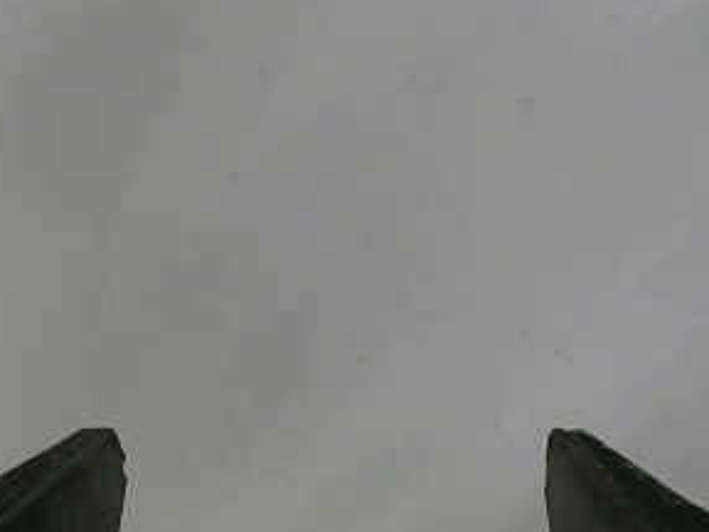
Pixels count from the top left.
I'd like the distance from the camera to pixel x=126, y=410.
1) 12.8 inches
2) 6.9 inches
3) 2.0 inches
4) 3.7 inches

1

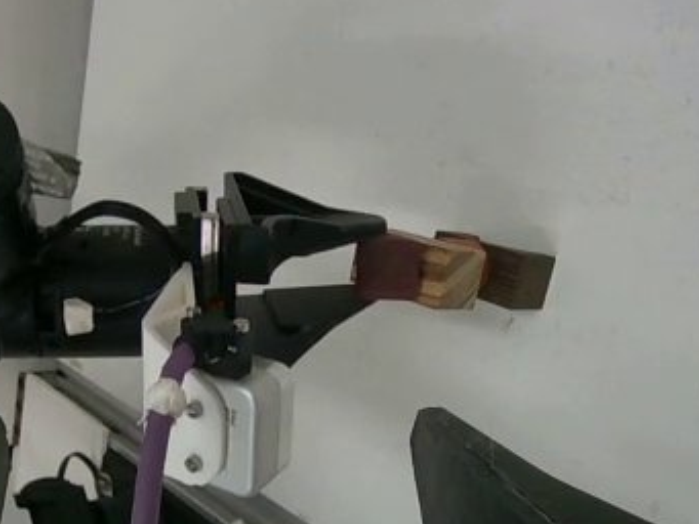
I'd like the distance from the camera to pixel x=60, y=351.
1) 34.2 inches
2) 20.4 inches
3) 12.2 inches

3

